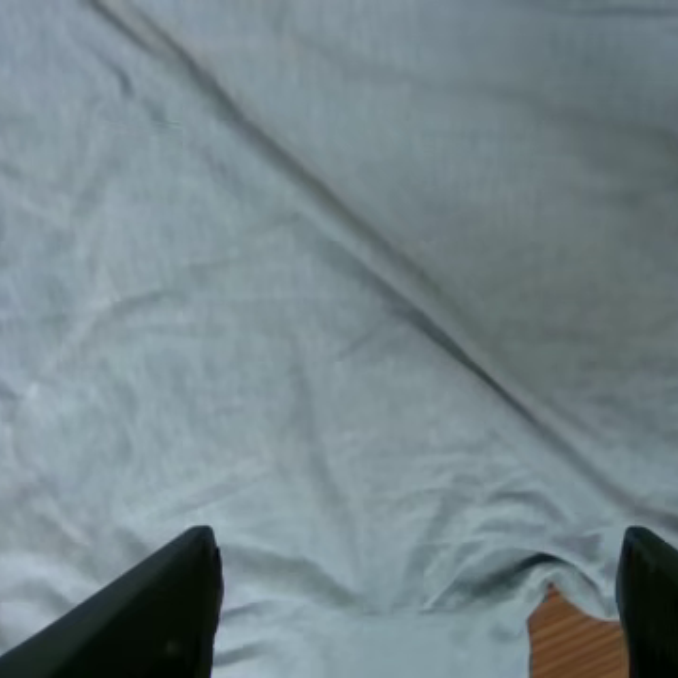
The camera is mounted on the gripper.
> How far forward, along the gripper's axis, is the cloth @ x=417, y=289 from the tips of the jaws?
17.0 cm
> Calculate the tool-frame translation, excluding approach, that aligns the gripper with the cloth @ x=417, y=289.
Left: 0.3 cm; down: 2.1 cm
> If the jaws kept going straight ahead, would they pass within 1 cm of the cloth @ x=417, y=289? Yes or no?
No
